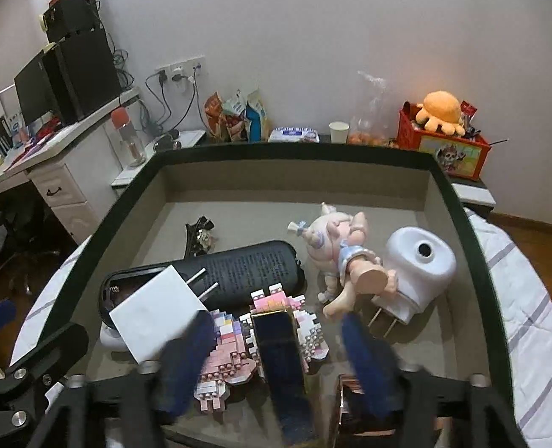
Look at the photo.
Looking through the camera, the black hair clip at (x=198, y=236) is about 215 millimeters away.
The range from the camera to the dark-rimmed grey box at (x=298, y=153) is 234 millimeters.
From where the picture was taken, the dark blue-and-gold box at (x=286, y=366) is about 108 millimeters away.
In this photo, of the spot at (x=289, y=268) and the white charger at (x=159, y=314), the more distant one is the spot at (x=289, y=268).
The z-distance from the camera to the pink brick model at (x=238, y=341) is 134 millimeters.
